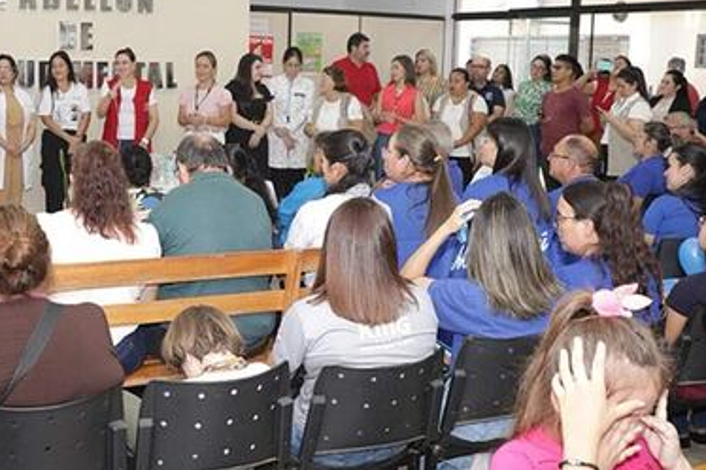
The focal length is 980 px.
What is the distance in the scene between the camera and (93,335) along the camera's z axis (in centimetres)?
263

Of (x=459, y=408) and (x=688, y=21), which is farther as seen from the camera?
(x=688, y=21)

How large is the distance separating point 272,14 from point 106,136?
4.65 metres

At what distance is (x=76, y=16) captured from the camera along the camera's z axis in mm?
8964

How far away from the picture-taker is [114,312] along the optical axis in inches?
137

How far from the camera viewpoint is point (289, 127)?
9285 mm

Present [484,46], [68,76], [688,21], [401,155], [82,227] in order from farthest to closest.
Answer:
1. [484,46]
2. [688,21]
3. [68,76]
4. [401,155]
5. [82,227]

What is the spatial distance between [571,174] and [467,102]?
5.31 meters

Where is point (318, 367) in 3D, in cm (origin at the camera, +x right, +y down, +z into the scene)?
(-11, 41, 306)

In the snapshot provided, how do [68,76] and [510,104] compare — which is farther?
[510,104]

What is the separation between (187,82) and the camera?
381 inches

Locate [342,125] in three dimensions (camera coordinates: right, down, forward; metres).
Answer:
(-0.10, -0.98, 8.82)

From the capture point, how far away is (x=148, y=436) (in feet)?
8.76

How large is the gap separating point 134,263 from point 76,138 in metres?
5.11

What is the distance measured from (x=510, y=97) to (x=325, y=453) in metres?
9.18

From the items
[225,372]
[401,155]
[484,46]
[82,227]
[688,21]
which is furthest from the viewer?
[484,46]

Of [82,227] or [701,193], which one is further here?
[701,193]

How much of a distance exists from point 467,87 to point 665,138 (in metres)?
4.14

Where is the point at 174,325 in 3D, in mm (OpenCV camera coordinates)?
(-560, 285, 3048)

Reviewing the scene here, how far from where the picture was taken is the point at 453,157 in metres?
10.4

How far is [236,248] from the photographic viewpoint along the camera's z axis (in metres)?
4.05

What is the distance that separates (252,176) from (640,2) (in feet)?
24.2

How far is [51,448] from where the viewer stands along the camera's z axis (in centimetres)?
250
